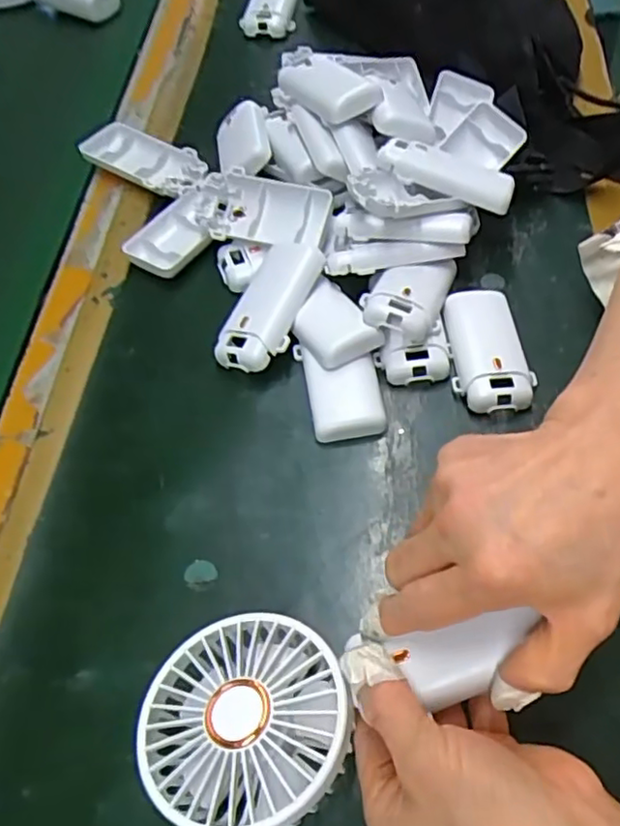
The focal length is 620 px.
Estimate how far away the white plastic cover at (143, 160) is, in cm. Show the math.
Endpoints: (87, 138), (201, 180)
True size: about 9.5 cm
Size in pixels = sqrt((201 - 87)^2 + (180 - 138)^2) = 121 px
Distance from the camera = focal length * true size / size in pixels = 620 * 9.5 / 121 = 48.7 cm
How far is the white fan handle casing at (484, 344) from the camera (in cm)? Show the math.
Endpoints: (481, 289), (498, 412)
True size: about 7.9 cm
Size in pixels = sqrt((498 - 481)^2 + (412 - 289)^2) = 124 px
Distance from the camera = focal length * true size / size in pixels = 620 * 7.9 / 124 = 39.5 cm
